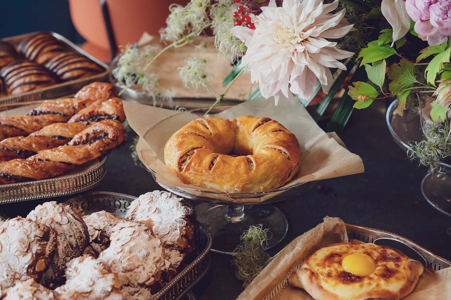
The camera depth at the flatboat bread crust located at [350, 284] is 811 millimetres.
In the real scene, the flatboat bread crust located at [350, 284] and the glass cake stand located at [237, 211] are separated by 281 millimetres, point to point.
Looking at the chocolate twist pastry located at [72, 66] and the surface at [342, 190], the camera sits closer to the surface at [342, 190].
In camera coordinates, the brown parchment paper located at [286, 114] has a depth of 1122 millimetres.
